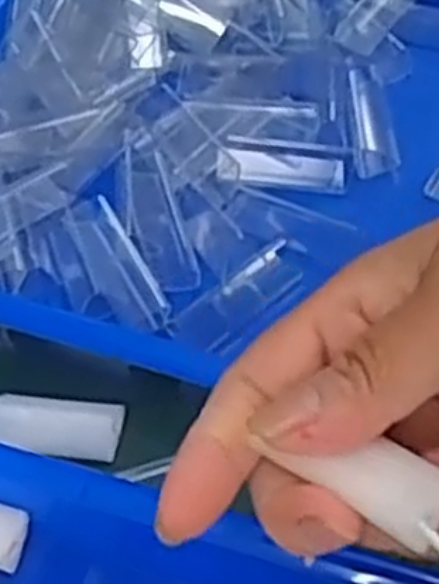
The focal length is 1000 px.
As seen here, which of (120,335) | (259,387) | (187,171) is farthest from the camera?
(187,171)

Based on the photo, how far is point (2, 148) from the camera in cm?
41.3

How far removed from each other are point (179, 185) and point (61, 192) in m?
0.049

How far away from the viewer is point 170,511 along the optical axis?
0.756 feet

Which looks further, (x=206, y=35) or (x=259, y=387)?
(x=206, y=35)

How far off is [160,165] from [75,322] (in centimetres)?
8.1

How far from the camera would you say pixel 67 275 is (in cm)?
39.4

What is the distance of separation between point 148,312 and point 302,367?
150mm

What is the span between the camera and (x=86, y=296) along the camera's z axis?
1.285 feet

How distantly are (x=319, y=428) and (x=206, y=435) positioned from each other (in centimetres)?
2.9

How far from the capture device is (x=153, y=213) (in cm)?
40.5

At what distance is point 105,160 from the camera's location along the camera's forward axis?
41.1 cm

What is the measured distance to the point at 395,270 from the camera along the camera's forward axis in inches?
9.51

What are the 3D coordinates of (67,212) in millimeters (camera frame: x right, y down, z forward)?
(-60, -32, 402)

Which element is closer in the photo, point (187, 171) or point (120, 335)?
point (120, 335)

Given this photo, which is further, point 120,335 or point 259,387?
point 120,335

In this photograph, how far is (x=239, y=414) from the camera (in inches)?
9.45

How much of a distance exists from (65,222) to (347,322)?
18.5 centimetres

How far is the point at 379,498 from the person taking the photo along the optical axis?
0.220 metres

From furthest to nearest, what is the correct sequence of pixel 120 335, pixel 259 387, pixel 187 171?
pixel 187 171 → pixel 120 335 → pixel 259 387

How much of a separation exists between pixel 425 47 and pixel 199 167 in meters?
0.130

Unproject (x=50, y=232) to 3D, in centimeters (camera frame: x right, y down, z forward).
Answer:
(-6.6, -2.4, 39.8)

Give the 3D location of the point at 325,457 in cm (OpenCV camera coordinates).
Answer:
(2.4, 3.7, 22.8)
